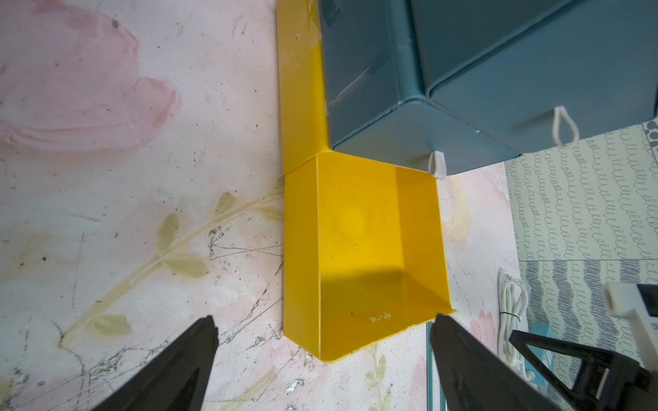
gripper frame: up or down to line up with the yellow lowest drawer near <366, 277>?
It's down in the gripper's frame.

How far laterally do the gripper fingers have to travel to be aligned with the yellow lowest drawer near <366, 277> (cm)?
Maybe 5.0 cm right.

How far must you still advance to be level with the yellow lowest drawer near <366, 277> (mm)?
143 mm.

